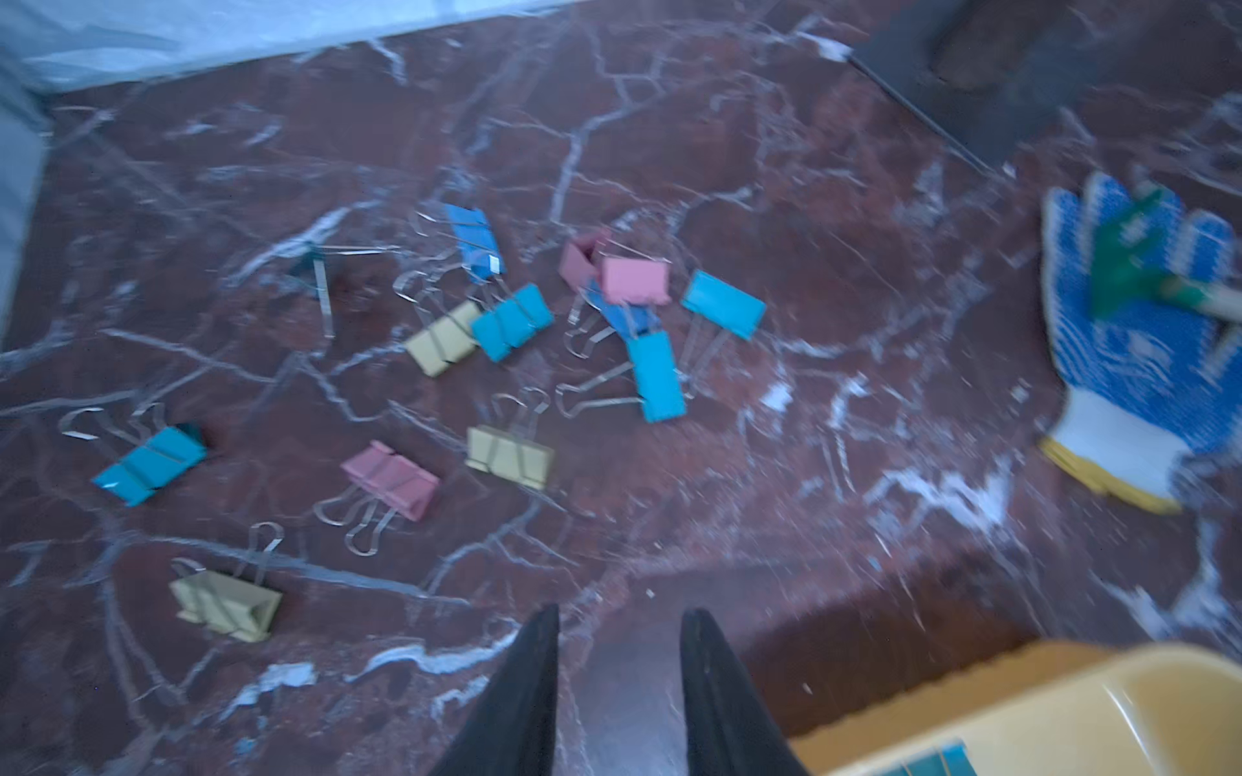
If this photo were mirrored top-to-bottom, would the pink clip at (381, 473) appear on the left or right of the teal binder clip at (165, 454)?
right
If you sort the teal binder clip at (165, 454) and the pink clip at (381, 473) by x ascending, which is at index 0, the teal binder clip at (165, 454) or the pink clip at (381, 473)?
the teal binder clip
